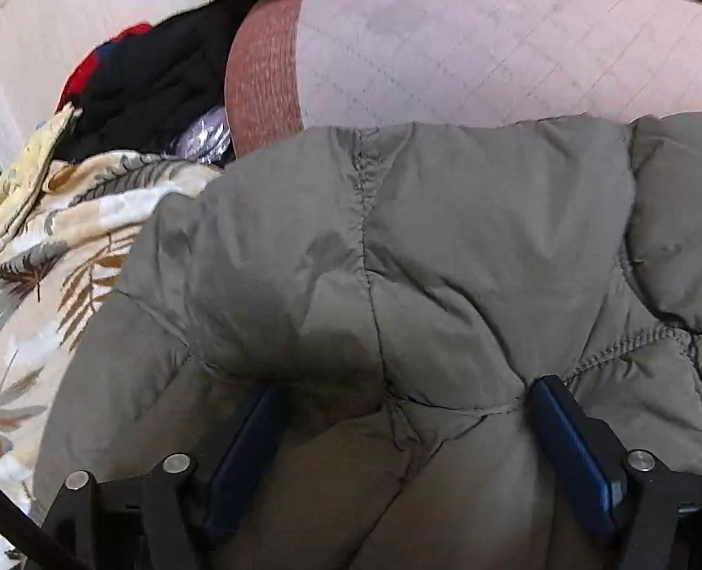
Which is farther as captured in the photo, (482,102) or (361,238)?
(482,102)

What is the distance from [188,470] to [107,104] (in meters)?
0.556

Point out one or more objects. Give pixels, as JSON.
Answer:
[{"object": "folded jacket", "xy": [472, 263]}]

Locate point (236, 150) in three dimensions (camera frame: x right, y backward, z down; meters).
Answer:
(-0.125, -0.382, -0.141)

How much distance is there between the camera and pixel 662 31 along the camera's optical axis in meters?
0.208

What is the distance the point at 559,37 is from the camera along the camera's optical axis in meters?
0.235

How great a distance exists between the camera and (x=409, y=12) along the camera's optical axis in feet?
0.862

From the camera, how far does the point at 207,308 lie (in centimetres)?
12.0

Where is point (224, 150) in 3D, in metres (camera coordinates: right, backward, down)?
(-0.147, -0.401, -0.149)

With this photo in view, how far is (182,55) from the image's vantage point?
40.3 centimetres

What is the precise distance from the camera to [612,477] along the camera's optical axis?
5.4cm

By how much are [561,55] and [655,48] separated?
4.13 inches

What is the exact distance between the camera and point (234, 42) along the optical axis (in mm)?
343

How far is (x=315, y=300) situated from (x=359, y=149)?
5.1cm

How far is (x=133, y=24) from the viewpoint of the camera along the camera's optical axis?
0.495m

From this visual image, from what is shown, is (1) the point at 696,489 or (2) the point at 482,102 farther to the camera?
(2) the point at 482,102

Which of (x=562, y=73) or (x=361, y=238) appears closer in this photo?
(x=361, y=238)

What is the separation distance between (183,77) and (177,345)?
1.374 feet
